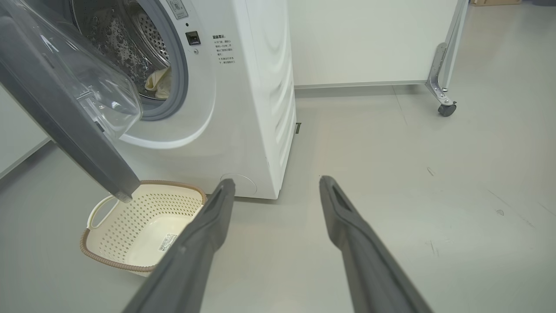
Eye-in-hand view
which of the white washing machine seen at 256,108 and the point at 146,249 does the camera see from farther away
point at 146,249
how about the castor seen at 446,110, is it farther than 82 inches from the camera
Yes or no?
No.
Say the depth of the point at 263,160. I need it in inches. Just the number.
20.8
